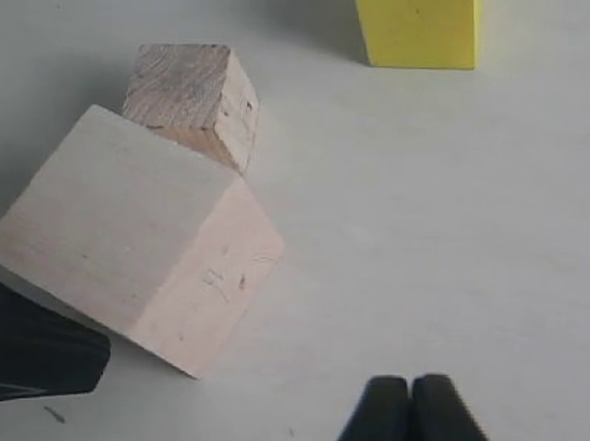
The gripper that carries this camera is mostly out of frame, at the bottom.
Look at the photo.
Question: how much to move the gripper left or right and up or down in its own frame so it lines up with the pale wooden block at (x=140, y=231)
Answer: It's 0.105 m left and 0.031 m down.

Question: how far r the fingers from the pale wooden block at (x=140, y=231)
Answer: That's about 0.208 m.

